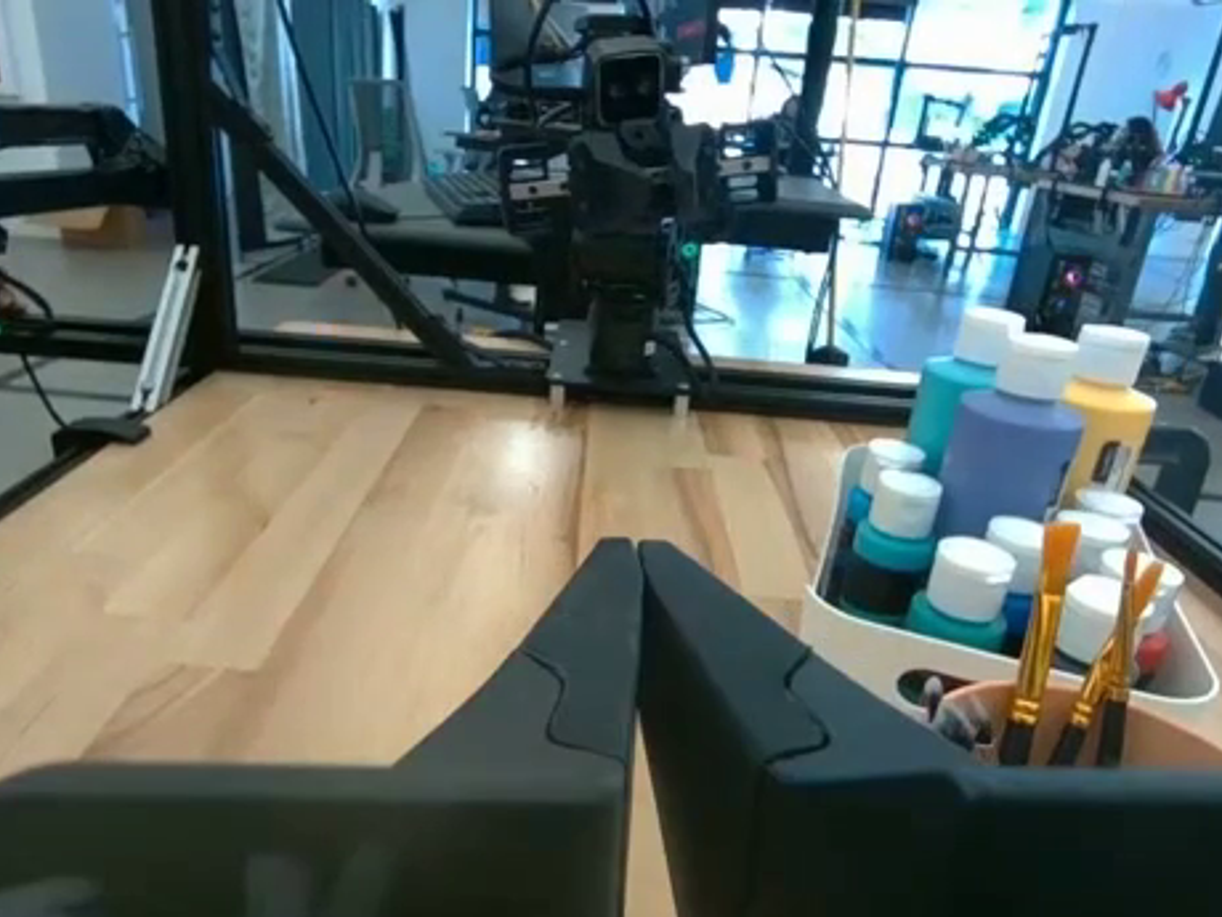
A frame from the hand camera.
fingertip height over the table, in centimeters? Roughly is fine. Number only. 19
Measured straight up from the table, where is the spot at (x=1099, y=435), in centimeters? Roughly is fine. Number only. 13
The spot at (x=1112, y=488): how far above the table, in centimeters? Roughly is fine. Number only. 11
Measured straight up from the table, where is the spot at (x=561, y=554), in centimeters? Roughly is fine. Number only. 0
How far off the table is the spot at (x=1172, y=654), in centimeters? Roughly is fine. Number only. 8
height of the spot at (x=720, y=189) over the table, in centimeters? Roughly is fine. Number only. 19
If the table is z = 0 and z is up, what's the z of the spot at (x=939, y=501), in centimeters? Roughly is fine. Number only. 10
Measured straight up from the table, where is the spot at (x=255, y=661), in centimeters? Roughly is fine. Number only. 0
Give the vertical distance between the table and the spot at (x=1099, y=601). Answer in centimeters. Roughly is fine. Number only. 11
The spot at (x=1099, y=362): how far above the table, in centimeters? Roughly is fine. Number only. 16
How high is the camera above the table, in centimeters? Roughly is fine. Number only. 26
